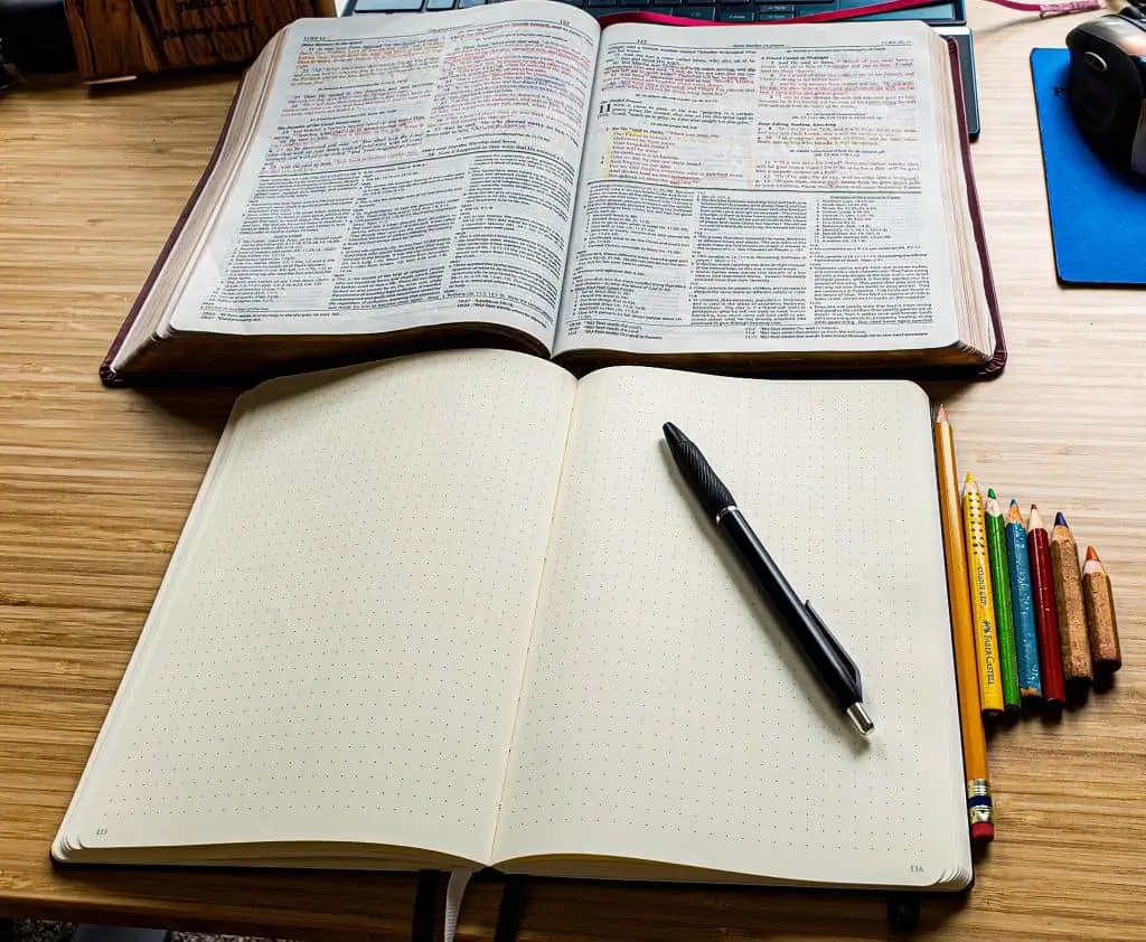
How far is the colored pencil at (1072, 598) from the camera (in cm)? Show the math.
Edges: (1059, 512), (1079, 682)
Real size parallel to the image plane ≈ 8.5 cm
Size in pixels = √((1079 - 1059)² + (682 - 512)²) = 171 px
Focal length ≈ 1070 px
Distance from the camera = focal length · real size / size in pixels = 1070 · 8.5 / 171 = 53.2 cm
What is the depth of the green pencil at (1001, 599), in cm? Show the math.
Edges: (991, 487), (1014, 710)
Real size parallel to the image plane ≈ 11.2 cm
Size in pixels = √((1014 - 991)² + (710 - 487)²) = 224 px
Distance from the camera = focal length · real size / size in pixels = 1070 · 11.2 / 224 = 53.5 cm
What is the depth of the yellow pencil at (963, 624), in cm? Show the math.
Edges: (941, 408), (982, 843)
Real size parallel to the image plane ≈ 21.5 cm
Size in pixels = √((982 - 941)² + (843 - 408)²) = 437 px
Distance from the camera = focal length · real size / size in pixels = 1070 · 21.5 / 437 = 52.6 cm
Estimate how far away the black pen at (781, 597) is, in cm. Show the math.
Edges: (664, 423), (872, 731)
Real size parallel to the image plane ≈ 18.5 cm
Size in pixels = √((872 - 664)² + (731 - 423)²) = 372 px
Distance from the camera = focal length · real size / size in pixels = 1070 · 18.5 / 372 = 53.2 cm
